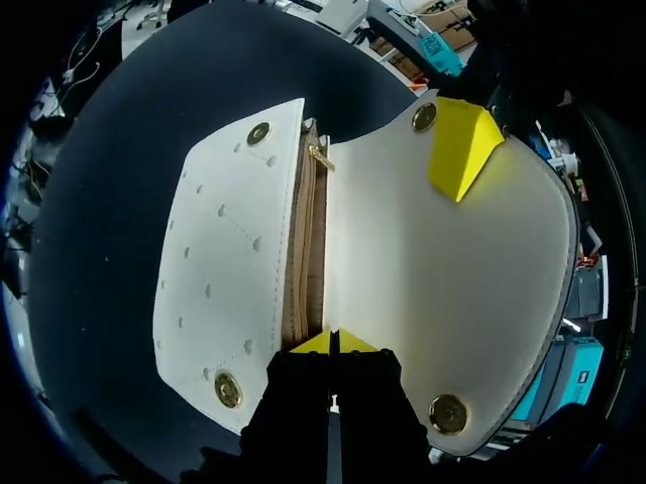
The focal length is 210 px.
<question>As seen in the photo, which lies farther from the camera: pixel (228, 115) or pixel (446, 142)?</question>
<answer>Pixel (228, 115).</answer>
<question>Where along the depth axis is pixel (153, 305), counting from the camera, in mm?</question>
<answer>146 millimetres.</answer>
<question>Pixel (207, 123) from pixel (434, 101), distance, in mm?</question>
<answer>238 millimetres.</answer>
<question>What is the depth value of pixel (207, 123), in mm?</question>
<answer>187 millimetres.</answer>
